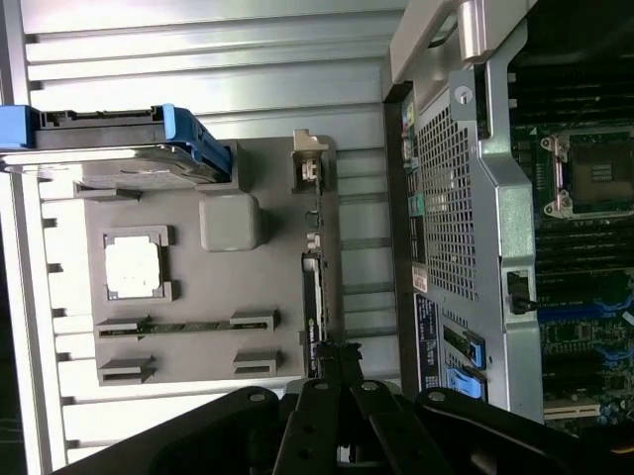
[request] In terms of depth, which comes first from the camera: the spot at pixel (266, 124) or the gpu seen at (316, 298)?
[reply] the gpu seen at (316, 298)
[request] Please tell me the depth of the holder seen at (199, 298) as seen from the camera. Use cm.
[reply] ~33.8 centimeters
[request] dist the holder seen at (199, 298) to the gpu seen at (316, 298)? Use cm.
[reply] ~12.6 centimeters
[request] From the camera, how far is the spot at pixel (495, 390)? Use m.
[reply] ~0.189 meters
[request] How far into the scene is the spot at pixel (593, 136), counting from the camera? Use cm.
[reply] ~32.4 centimeters
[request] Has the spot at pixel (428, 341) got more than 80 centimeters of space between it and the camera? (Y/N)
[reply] N
